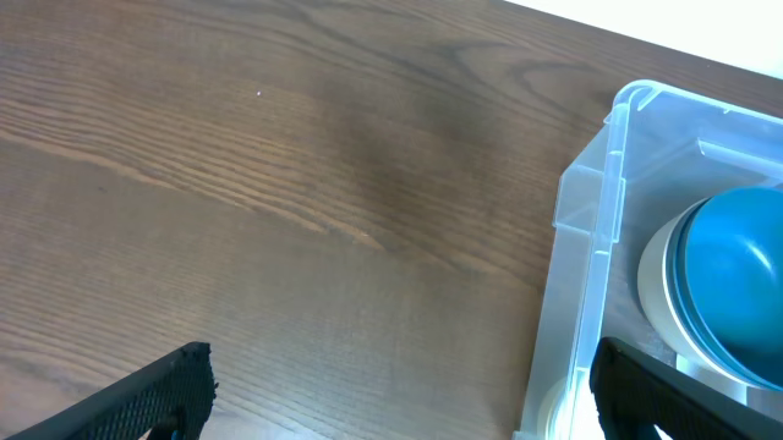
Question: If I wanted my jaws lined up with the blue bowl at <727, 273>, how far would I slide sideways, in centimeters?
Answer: 32.2 centimeters right

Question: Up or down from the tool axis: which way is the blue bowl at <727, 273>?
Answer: down

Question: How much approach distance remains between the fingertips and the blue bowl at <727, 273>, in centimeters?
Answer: 24.9 centimeters

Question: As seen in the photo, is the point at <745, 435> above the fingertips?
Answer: no

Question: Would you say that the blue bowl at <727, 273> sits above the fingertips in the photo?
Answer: yes

